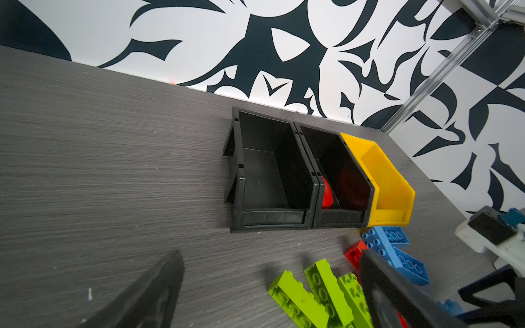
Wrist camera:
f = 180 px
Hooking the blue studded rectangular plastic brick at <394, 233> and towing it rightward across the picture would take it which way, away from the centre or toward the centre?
away from the centre
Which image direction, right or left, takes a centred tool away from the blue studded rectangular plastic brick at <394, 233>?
left
